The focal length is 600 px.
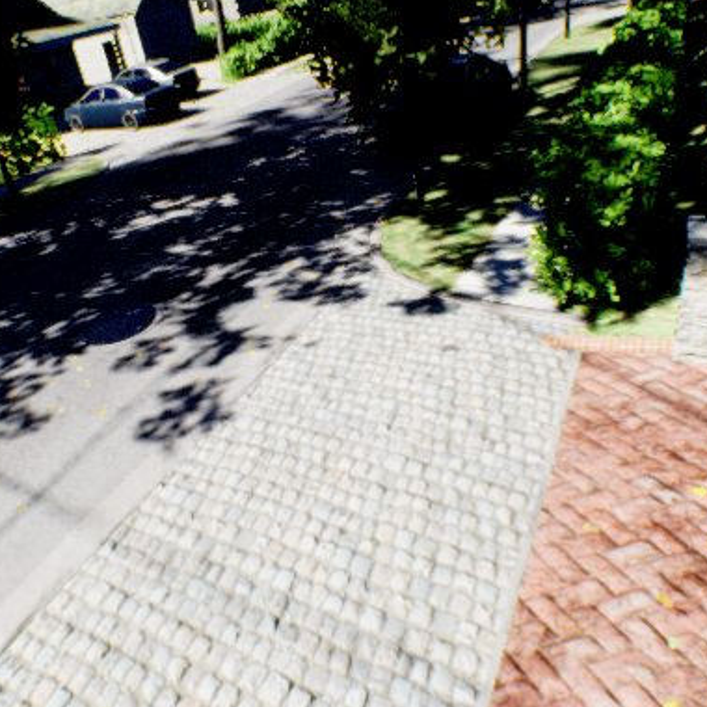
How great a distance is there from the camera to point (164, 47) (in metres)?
33.0

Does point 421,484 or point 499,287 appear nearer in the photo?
point 421,484

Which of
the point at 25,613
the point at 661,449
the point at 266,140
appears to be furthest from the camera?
the point at 266,140

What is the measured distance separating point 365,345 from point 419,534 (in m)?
2.69

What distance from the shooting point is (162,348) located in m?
7.69

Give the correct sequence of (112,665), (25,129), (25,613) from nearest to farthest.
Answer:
(112,665) → (25,613) → (25,129)

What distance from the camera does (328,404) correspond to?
634 cm

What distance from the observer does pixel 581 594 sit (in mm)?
4452

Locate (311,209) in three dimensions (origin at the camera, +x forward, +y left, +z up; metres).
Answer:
(11.17, 0.85, 2.79)

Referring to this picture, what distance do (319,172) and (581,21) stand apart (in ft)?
57.3

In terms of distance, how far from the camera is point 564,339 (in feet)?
22.3

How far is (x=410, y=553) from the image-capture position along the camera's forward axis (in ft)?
15.9

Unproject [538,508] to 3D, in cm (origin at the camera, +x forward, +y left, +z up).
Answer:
(511, -143, -120)

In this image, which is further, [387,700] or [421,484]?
[421,484]

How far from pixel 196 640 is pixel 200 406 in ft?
8.94

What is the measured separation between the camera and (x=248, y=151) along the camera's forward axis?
49.8 ft

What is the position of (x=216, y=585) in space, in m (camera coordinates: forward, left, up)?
(4.72, 1.09, -1.76)

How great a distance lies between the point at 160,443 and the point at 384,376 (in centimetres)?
248

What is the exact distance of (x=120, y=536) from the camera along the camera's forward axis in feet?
17.2

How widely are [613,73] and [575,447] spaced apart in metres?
6.66

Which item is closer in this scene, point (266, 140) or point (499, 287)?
point (499, 287)

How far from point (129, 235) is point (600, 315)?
28.3 ft

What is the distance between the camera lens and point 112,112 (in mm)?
19439
